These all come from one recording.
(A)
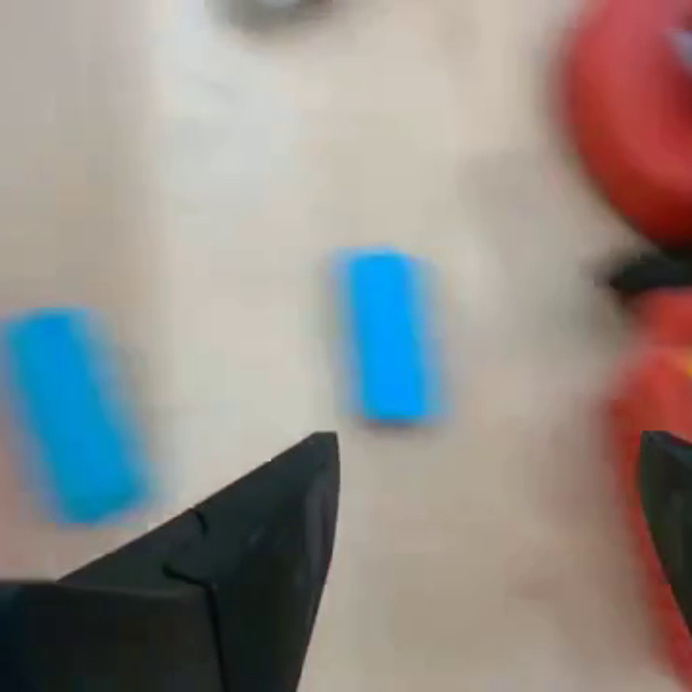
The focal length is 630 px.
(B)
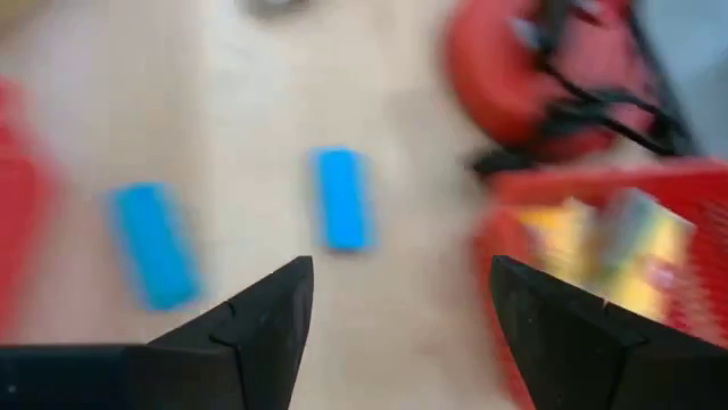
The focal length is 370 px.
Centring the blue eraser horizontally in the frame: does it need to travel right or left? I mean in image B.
Right
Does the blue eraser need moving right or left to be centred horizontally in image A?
Right
